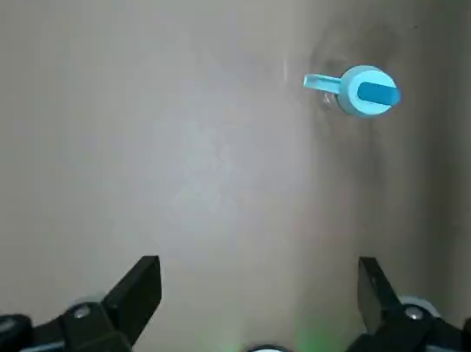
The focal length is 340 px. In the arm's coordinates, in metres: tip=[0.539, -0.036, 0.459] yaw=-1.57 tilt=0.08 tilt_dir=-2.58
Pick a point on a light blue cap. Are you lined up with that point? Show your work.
Light blue cap: pixel (365, 91)
Where the gripper would land: (268, 133)
Offset right in the picture ≈ 0.117 m
Offset up in the picture ≈ 0.076 m
Picture right, in the arm's axes = (cos(yaw), sin(yaw)) = (cos(-1.57), sin(-1.57)) = (0.001, -1.000)
Picture up, in the arm's axes = (-sin(yaw), cos(yaw)) = (1.000, 0.001)
Move = offset right · picture right + offset up · picture up = 0.117 · (0.001, -1.000) + 0.076 · (1.000, 0.001) = (0.076, -0.117) m
Target = tip + move = (0.539, -0.036) + (0.076, -0.117) = (0.615, -0.153) m
Distance to move = √(0.076² + (-0.117)²) = 0.140 m
Lined up (within 0.02 m)? 0.140 ≥ 0.02, so no
